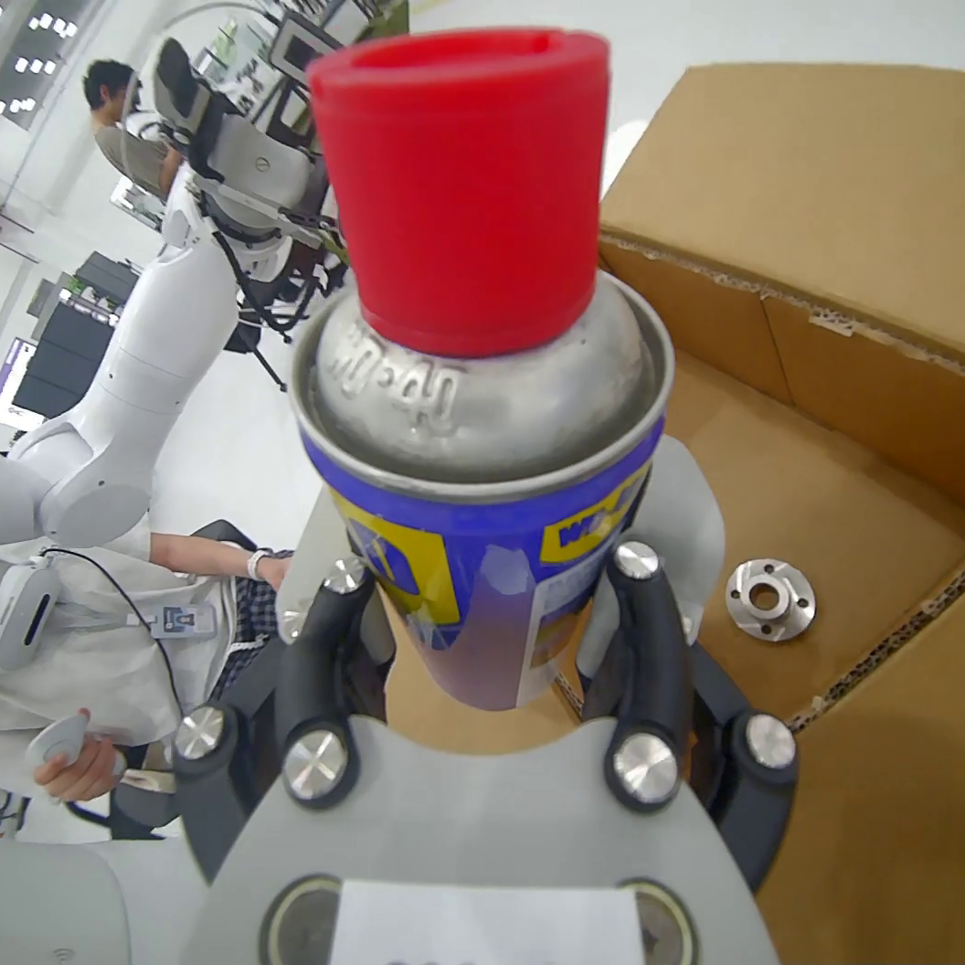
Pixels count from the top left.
<question>Judging by the image, how wide do you think the small metal flange is?
1: 1.3 cm
2: 6.0 cm
3: 2.8 cm</question>
<answer>2</answer>
<question>distance from camera to the can?
1: 23.1 cm
2: 45.0 cm
3: 11.9 cm
4: 6.1 cm</question>
<answer>4</answer>
<question>What depth does the camera see the small metal flange at?
1: 59.1 cm
2: 114.1 cm
3: 30.6 cm</question>
<answer>3</answer>
